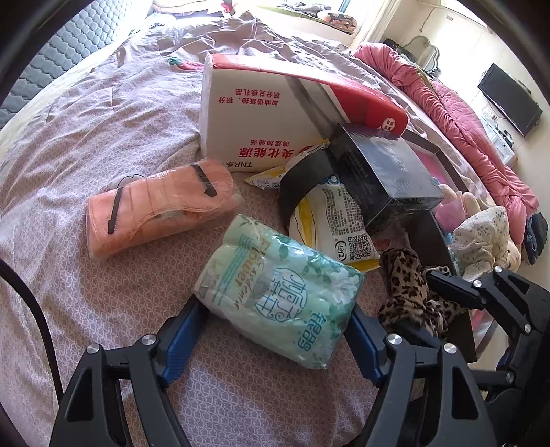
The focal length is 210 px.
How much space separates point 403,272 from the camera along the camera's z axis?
0.441ft

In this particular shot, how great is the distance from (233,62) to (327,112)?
73 millimetres

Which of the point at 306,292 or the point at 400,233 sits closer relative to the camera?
the point at 306,292

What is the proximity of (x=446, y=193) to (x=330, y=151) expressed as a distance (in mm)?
151

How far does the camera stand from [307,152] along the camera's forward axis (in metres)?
0.139

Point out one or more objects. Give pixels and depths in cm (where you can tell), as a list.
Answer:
- black box [381, 168]: 11.5 cm
- television [509, 99]
- pink quilt [464, 126]
- orange wrapped pack [161, 209]: 10.1 cm
- white-and-red carton [261, 113]: 11.9 cm
- yellow-white packet [330, 219]: 12.5 cm

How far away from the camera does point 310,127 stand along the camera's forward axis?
13.4cm

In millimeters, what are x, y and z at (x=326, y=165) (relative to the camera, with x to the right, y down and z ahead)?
(34, -47, 124)

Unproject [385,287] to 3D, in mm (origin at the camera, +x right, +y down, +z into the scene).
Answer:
(89, 37, 148)

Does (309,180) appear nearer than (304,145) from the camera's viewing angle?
Yes

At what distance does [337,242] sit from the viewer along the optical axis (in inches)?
4.92

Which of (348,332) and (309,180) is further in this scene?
(309,180)

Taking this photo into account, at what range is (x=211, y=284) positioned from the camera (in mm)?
94

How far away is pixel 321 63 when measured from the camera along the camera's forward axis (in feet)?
1.379

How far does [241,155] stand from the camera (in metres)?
0.145

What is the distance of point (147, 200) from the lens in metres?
0.100

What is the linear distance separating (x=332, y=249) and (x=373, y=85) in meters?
0.547
